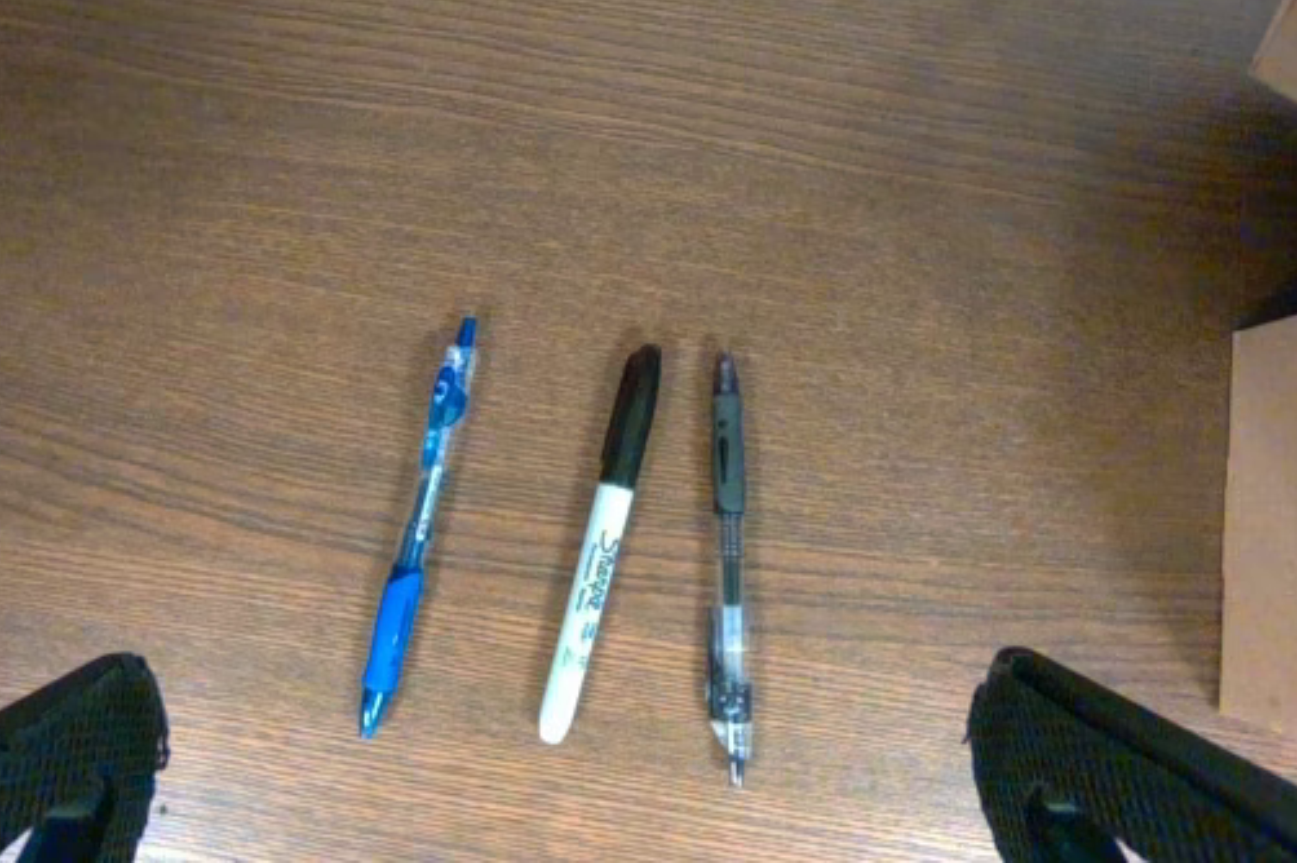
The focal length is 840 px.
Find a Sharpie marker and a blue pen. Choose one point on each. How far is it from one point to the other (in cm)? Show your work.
Sharpie marker: at (639, 386), depth: about 28.8 cm
Blue pen: at (404, 590), depth: about 27.7 cm
Difference in the image plane: about 10.3 cm
Depth difference = 28.8 - 27.7 = 1.1 cm
Total distance = sqrt(difference in the image plane^2 + depth difference^2) = sqrt(10.3^2 + 1.1^2) = 10.4 cm
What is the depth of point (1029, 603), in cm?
28.6
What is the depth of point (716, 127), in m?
0.31
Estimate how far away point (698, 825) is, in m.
0.28
